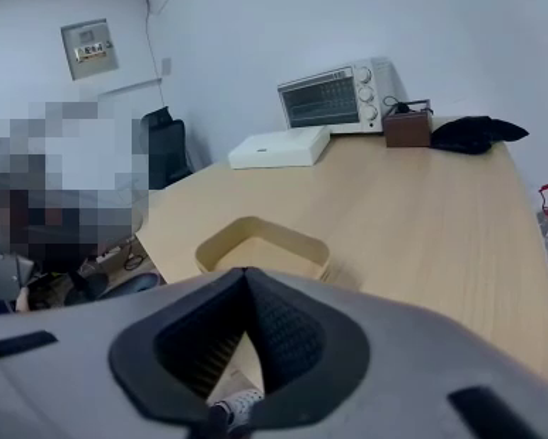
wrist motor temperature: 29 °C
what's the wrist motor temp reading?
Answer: 29 °C
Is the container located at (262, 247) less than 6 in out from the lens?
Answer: No
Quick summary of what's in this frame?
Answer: A gripper is over a light wood table holding an open tan tray, a white box, a toaster oven, a small brown box and a black item, with a pale wall behind.
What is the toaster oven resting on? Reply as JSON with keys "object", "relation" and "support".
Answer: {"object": "toaster oven", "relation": "on", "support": "table"}
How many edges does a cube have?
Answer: A cube has 12 edges.
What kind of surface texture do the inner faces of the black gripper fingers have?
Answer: They have a dark, textured surface with a fine grid-like pattern.
